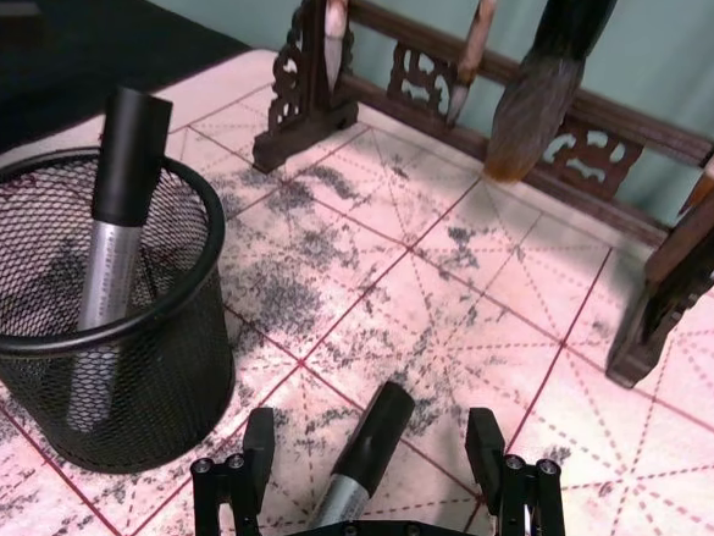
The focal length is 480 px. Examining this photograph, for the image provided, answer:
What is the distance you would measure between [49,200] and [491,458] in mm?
183

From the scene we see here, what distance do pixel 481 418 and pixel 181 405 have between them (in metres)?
0.108

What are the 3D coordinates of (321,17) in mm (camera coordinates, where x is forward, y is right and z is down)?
(278, -21, -145)

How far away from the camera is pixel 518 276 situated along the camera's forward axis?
289mm

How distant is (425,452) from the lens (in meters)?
0.211

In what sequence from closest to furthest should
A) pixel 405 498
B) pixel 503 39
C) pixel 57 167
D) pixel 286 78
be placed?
pixel 57 167 < pixel 405 498 < pixel 286 78 < pixel 503 39

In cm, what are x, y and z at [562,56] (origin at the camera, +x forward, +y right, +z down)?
(20.2, 8.6, -8.9)

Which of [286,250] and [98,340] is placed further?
[286,250]

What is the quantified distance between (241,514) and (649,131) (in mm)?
229

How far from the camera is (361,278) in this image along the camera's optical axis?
0.892 ft

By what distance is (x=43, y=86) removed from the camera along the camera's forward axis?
1.223 ft

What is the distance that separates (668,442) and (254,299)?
0.213 m

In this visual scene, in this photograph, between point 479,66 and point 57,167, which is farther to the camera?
point 479,66

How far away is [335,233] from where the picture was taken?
295mm

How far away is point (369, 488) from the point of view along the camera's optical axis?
187 mm

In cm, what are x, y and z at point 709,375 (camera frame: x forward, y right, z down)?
(25.5, 18.7, 5.7)

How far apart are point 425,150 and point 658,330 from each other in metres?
0.202

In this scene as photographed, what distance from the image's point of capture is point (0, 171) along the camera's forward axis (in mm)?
164

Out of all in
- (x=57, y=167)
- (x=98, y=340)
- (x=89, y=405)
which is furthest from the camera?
(x=57, y=167)

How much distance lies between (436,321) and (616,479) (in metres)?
0.107

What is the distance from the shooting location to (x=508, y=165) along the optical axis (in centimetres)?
24.4

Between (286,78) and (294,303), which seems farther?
(286,78)

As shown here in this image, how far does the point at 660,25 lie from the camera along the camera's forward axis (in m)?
0.287
